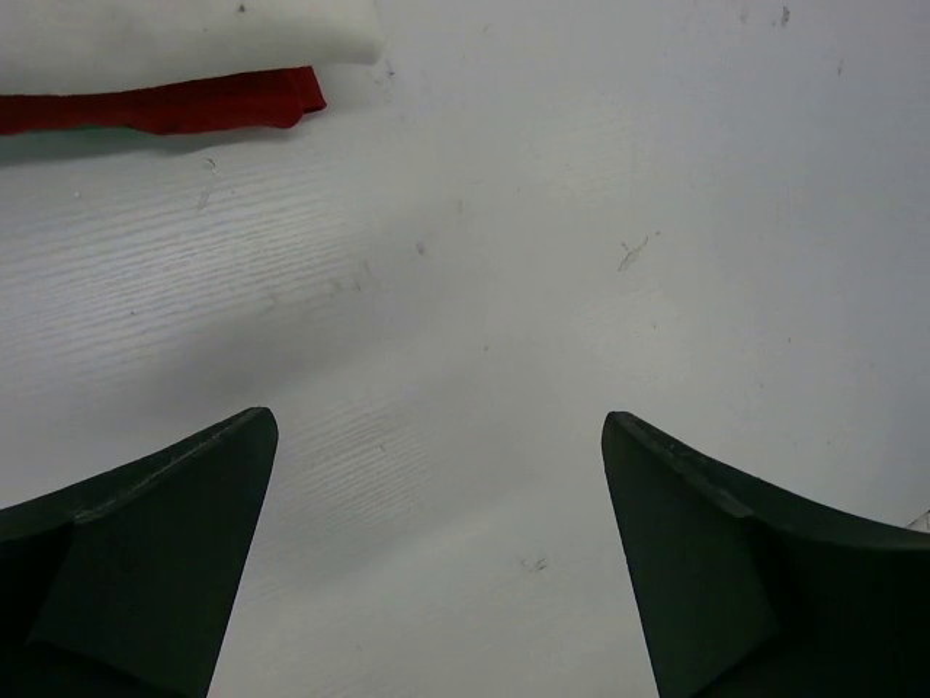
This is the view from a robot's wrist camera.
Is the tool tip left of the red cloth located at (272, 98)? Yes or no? No
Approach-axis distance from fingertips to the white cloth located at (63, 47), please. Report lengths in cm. Something like 9.1 cm.
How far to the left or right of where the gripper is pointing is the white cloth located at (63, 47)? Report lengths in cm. It comes to 11.0 cm to the left.
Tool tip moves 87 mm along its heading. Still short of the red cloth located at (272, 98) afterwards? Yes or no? Yes
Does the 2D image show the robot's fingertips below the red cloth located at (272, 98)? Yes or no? Yes.
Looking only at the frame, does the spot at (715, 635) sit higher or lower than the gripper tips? In the frame, the spot at (715, 635) appears lower than the gripper tips.
